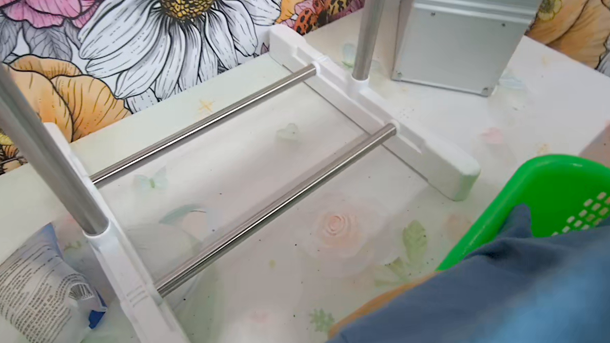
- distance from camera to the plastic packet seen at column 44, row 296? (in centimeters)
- 31.8 cm
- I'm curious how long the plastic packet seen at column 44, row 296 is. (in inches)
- 4.3 in
